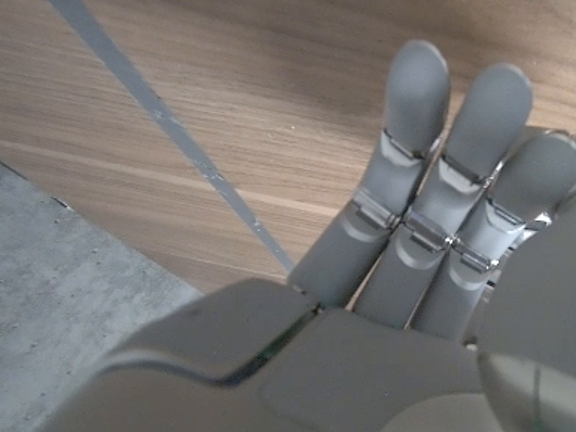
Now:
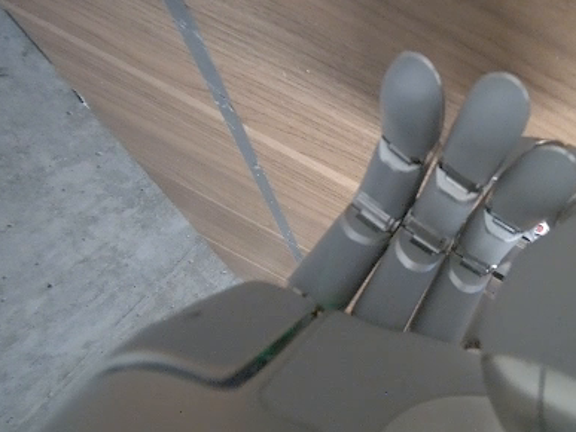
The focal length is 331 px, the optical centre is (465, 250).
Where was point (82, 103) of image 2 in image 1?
[66, 208]
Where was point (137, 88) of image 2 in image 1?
[120, 181]
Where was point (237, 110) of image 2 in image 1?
[227, 178]
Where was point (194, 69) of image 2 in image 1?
[176, 151]
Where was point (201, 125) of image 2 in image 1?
[193, 200]
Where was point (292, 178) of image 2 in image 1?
[294, 224]
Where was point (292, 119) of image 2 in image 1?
[284, 173]
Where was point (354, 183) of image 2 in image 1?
hidden
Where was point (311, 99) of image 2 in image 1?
[300, 151]
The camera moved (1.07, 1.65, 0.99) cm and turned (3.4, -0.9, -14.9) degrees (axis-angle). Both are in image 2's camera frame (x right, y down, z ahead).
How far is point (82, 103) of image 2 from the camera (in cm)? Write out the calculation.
Same point in image 1: (66, 208)
Lens distortion: small, but non-square pixels can throw off triangulation
Depth ≈ 33.8 cm
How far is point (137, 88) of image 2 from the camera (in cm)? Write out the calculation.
Same point in image 1: (120, 181)
Lens distortion: small, but non-square pixels can throw off triangulation
Depth ≈ 27.7 cm
